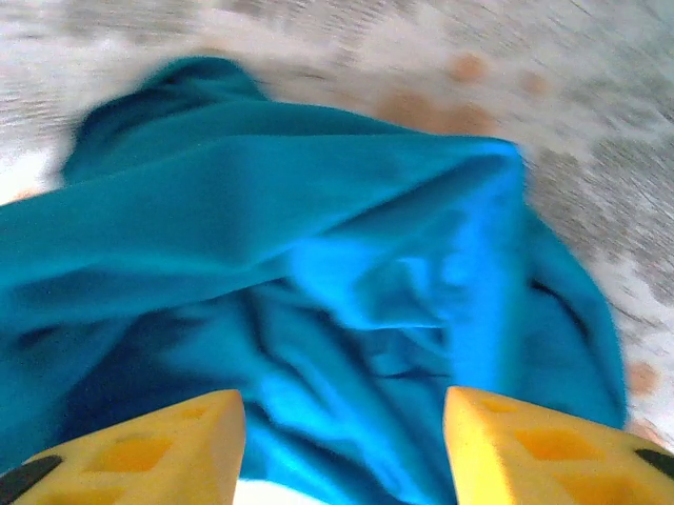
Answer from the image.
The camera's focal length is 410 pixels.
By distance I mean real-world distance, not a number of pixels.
Input: Find the distance between pixel [324, 259] and pixel [219, 61].
Output: 185 mm
Input: Going by depth from the camera, is pixel [399, 108] the nearer one relative to pixel [324, 259]?
Output: No
Input: How far from pixel [197, 263] is pixel [399, 108]?
Output: 180 mm
Input: What's the 3D distance pixel [243, 243] to pixel [263, 251]?
Output: 9 mm
